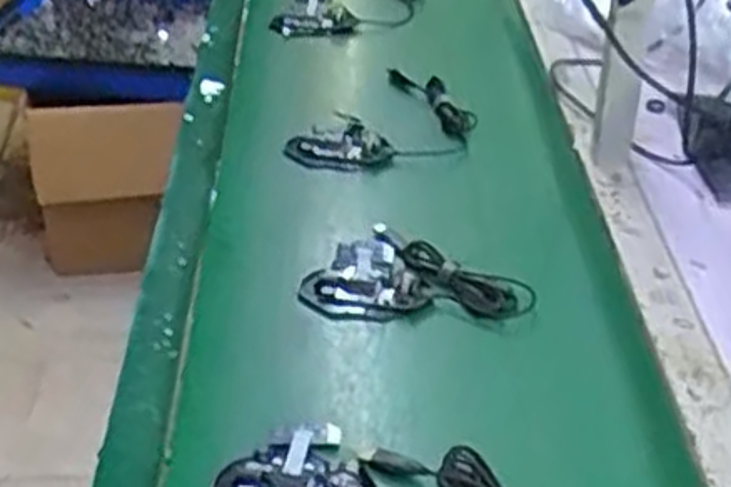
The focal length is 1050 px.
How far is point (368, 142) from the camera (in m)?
1.19
